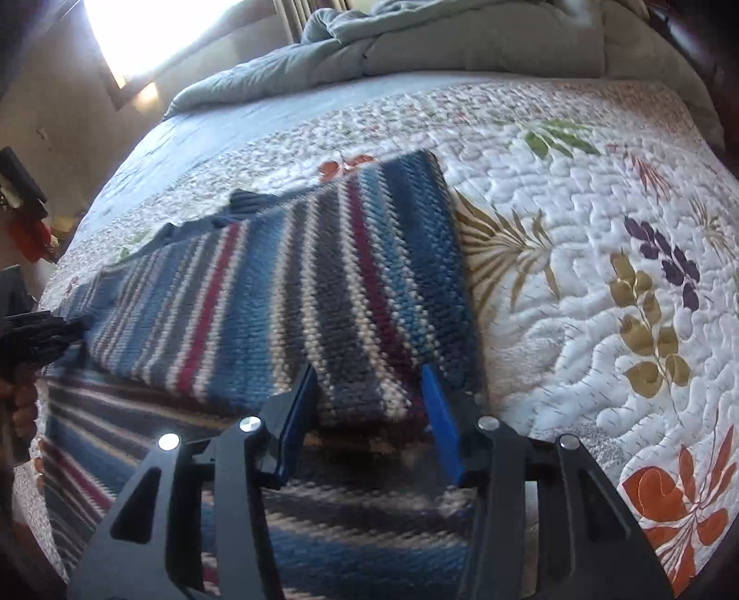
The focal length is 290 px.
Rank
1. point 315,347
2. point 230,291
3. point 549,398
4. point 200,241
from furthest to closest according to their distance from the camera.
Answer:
point 200,241 → point 230,291 → point 315,347 → point 549,398

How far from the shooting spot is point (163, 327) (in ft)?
0.55

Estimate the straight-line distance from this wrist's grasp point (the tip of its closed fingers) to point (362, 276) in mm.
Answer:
51

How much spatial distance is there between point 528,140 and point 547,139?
23 millimetres

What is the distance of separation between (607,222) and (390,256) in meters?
0.15

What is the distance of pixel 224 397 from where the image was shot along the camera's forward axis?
0.401 ft

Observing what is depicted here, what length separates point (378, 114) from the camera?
0.30 meters

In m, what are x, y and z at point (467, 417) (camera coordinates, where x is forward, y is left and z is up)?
(0.078, -0.029, -0.035)

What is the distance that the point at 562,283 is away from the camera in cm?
12.1

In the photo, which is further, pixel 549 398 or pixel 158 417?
pixel 158 417

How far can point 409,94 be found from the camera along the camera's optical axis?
0.33 m

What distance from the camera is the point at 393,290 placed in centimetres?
13.2

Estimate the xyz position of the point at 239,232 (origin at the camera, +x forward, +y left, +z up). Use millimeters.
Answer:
(206, 106, 56)

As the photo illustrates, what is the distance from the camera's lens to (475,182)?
0.18m

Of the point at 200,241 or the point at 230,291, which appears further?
the point at 200,241

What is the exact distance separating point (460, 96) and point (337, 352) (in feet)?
1.17

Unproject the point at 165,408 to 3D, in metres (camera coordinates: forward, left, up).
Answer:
(0.132, 0.127, -0.066)

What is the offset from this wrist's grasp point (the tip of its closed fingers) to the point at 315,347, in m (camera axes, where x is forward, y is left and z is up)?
(-0.003, 0.026, 0.016)

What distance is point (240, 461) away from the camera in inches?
2.34

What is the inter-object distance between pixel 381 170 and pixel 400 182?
0.02 m

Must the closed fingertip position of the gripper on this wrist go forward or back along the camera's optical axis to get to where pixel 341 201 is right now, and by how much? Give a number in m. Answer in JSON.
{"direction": "forward", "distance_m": 0.052}

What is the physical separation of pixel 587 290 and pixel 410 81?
452mm

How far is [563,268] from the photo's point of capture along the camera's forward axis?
0.12m

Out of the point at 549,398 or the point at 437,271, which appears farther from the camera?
the point at 437,271

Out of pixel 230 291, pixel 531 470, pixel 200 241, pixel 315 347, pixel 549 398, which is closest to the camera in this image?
pixel 531 470

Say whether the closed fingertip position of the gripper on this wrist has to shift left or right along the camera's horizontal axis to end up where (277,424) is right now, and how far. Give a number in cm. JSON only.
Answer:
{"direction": "left", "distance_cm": 3.0}

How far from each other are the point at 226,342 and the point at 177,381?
0.04 metres
